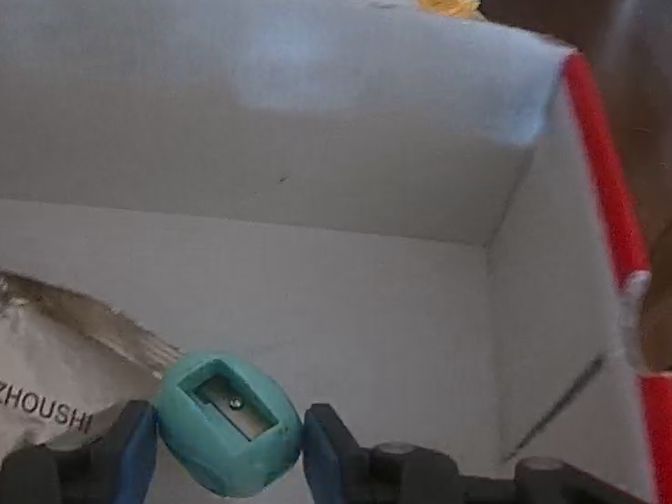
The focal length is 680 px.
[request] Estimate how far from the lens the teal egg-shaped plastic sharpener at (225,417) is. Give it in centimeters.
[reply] 14.3
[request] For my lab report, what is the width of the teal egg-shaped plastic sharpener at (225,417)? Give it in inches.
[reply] 1.3
